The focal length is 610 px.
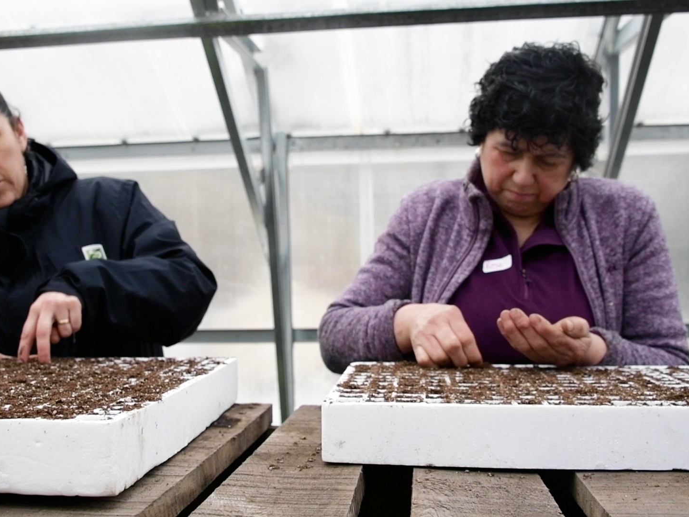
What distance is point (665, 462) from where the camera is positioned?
71 cm

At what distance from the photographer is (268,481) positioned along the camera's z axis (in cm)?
68

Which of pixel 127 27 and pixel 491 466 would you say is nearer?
pixel 491 466

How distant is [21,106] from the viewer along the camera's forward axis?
9.56 ft

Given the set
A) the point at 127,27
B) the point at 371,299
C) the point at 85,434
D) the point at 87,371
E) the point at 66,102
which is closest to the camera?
the point at 85,434

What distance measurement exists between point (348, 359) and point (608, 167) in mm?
1782

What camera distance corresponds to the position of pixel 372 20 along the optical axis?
1682 millimetres

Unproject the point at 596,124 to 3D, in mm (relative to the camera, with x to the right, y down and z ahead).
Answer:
(535, -283, 1283)

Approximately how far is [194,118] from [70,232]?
1.68 metres

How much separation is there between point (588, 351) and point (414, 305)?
1.09 ft

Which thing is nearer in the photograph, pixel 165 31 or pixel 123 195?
pixel 123 195

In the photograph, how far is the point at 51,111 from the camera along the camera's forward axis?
9.65ft

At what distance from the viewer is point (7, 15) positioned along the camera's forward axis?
97.0 inches

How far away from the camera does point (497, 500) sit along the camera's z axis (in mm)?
623

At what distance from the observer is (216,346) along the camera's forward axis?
129 inches

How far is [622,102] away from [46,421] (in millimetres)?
2421

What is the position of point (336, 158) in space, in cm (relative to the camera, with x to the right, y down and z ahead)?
(-4, -50, 305)

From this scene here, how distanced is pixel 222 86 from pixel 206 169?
0.90 m

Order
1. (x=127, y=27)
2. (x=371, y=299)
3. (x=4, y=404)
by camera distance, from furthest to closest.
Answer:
(x=127, y=27) → (x=371, y=299) → (x=4, y=404)

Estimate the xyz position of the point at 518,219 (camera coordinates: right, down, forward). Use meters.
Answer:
(0.41, -0.09, 1.41)

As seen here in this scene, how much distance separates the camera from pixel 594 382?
0.90 metres

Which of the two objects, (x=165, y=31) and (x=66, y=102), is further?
(x=66, y=102)
